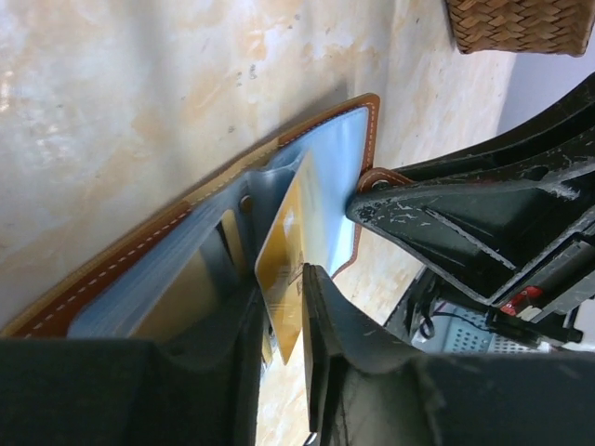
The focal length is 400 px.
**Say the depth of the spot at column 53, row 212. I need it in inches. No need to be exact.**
3 inches

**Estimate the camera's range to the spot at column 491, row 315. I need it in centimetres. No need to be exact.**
46 centimetres

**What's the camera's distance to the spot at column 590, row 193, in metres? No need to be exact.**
0.16 metres

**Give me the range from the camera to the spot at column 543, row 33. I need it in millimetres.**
248 millimetres

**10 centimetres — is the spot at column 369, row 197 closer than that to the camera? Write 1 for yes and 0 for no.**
0

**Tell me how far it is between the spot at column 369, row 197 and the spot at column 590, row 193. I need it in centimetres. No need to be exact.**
9 centimetres

